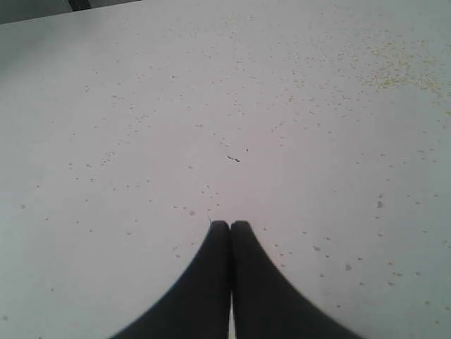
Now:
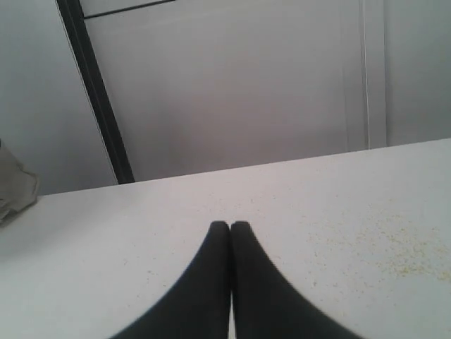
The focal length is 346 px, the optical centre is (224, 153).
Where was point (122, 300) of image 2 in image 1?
[87, 123]
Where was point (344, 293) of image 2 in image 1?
[320, 106]
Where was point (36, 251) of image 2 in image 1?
out of view
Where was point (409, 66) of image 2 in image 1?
out of view
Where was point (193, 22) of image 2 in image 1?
out of view
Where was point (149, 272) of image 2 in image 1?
[114, 96]
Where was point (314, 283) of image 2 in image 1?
[290, 99]
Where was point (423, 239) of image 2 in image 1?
[410, 51]
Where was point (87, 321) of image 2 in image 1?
[51, 143]
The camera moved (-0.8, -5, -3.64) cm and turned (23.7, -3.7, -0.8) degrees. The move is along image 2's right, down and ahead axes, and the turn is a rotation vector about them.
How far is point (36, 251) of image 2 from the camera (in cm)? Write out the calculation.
In image 1: out of view, so can't triangulate
Depth ≈ 58.1 cm
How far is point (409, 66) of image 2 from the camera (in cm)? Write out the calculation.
In image 1: out of view, so can't triangulate
Depth ≈ 104.1 cm
